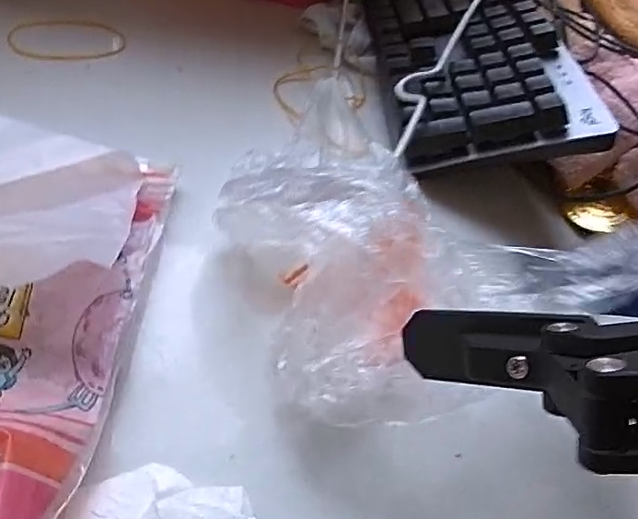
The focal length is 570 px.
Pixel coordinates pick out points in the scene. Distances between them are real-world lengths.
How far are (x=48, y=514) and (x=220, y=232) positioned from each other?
0.14 m

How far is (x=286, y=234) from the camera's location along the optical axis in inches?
7.63

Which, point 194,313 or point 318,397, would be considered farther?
point 194,313

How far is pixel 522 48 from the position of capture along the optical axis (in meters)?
0.31

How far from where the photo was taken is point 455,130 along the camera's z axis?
286 mm

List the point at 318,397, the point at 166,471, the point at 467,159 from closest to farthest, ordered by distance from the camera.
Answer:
the point at 166,471 < the point at 318,397 < the point at 467,159

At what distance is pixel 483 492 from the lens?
0.19 m

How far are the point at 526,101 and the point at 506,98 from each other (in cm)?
1.2

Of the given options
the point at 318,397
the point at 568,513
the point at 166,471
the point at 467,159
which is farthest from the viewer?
the point at 467,159

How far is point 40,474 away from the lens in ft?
0.39

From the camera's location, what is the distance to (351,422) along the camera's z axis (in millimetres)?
171

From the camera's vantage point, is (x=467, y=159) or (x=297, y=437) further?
(x=467, y=159)

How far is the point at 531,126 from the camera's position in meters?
0.28

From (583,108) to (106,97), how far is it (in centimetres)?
25.3

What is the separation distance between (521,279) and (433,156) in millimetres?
156

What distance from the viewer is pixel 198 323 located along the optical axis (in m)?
0.20

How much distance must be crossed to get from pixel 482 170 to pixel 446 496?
0.22 meters

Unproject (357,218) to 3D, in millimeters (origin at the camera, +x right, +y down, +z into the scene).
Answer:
(12, -14, 182)

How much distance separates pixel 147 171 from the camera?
0.768ft

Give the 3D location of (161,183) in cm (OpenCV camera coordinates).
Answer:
(-6.5, -3.3, 23.2)

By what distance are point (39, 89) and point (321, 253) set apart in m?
0.19

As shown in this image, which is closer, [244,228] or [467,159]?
[244,228]

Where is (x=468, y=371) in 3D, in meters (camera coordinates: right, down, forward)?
(0.036, 0.026, 0.131)
